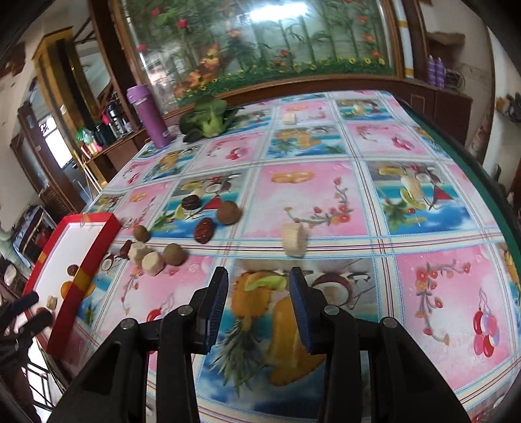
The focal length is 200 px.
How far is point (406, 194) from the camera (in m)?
0.18
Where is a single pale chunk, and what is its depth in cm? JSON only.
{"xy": [295, 240], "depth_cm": 15.4}
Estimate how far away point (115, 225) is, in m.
0.27
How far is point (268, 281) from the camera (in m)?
0.16
